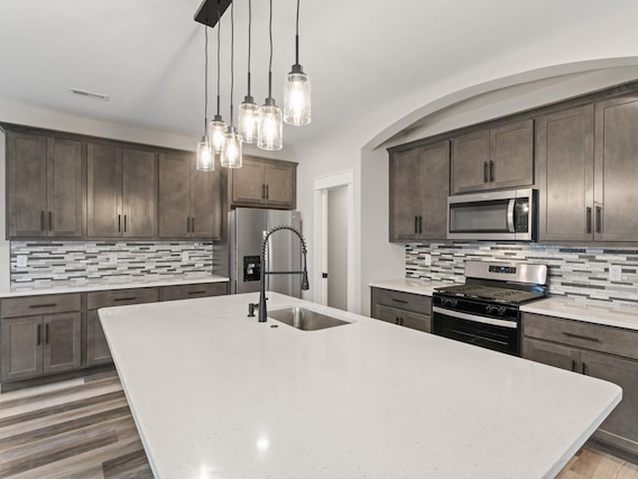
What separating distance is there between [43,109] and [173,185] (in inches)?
52.5

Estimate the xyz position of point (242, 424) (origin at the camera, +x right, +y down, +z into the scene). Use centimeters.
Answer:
(-19, 46, 92)

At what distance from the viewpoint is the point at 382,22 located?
214 cm

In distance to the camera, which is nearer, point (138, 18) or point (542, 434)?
point (542, 434)

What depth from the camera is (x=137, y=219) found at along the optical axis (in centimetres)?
395

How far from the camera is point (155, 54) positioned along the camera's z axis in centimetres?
253

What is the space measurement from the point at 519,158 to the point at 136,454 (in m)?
3.39

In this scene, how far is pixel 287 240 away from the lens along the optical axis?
4.48 metres

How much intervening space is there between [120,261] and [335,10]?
3.47m

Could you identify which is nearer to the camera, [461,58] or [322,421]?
[322,421]

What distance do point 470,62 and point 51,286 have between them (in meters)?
4.19

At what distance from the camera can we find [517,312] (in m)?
2.50

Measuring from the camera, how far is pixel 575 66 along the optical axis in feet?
7.14

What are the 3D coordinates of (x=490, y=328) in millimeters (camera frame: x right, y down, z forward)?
(1262, 650, 2639)

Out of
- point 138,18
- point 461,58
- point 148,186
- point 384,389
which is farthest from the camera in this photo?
point 148,186

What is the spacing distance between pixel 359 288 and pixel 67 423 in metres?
2.60

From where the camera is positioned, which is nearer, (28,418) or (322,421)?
(322,421)

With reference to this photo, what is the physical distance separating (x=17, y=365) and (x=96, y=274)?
1.07 meters

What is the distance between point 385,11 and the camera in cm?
203

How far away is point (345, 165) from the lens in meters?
4.00

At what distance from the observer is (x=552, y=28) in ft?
6.96

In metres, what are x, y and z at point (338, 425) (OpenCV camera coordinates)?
(0.05, 0.46, 0.90)

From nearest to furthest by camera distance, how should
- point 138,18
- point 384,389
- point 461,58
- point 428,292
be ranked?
point 384,389, point 138,18, point 461,58, point 428,292
